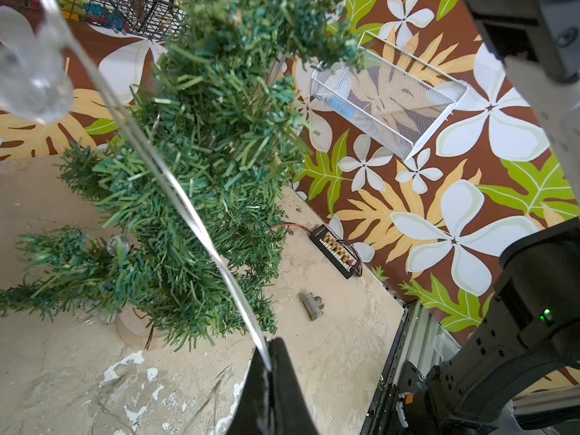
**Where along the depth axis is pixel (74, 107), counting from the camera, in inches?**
16.5 inches, roughly.

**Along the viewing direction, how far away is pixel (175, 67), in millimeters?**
About 123 millimeters from the camera.

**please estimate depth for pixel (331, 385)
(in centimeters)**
Roughly 44.0 centimeters.

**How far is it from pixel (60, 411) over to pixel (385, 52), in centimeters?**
Approximately 80.4 centimeters.

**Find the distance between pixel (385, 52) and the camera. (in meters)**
It's about 0.578 meters away.

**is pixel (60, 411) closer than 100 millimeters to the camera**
no

